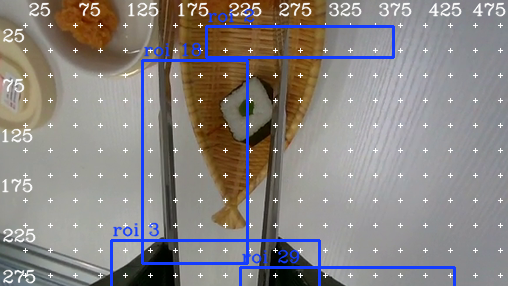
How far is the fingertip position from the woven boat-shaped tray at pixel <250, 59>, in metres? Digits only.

0.18

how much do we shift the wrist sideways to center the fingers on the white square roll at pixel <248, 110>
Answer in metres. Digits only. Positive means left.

-0.02

